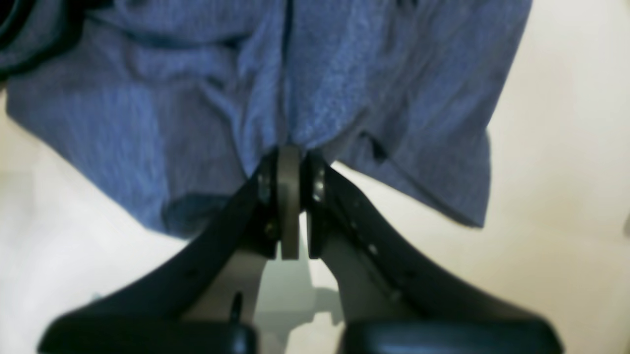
Determine whether the point at [110, 249] is positioned farther from the camera than the point at [626, 219]. Answer: No.
I want to know how far the point at [607, 177] is from the camera. Tell me briefly. Answer: It's 212 millimeters away.
Depth estimate for the point at [59, 171], please. Tell me briefly. Answer: Somewhere near 161 millimeters.
Measure the straight-line distance from the point at [595, 248] to the point at [59, 171]. Tell me briefly. Answer: ~392 millimeters
Can you tell how far the point at [595, 248] is from the camera? Tell me briefly. Answer: Roughly 216 millimeters.
